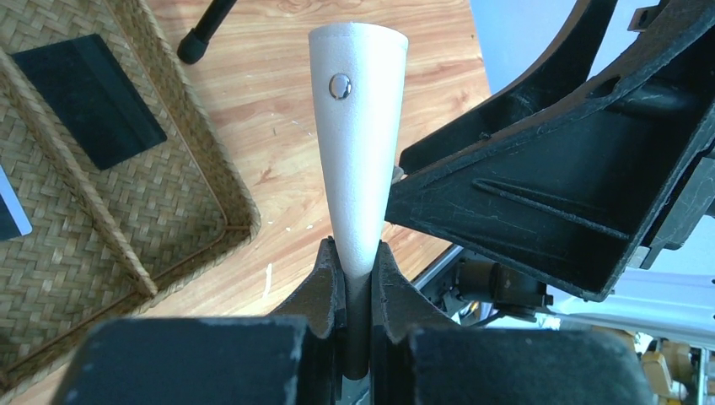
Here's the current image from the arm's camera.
- Please identify which of the spot at pixel (31, 257) and the spot at pixel (274, 272) is nearest the camera.
- The spot at pixel (31, 257)
- Please tell me the depth of the spot at pixel (368, 237) as seen from the camera.
- About 103 millimeters
- Let me know the depth of the spot at pixel (43, 34).
- About 241 millimeters
- Between the spot at pixel (696, 202) and the spot at pixel (368, 237), what's the distance?
- About 105 millimeters
- What's the depth to the spot at pixel (696, 202)?
- About 114 millimeters
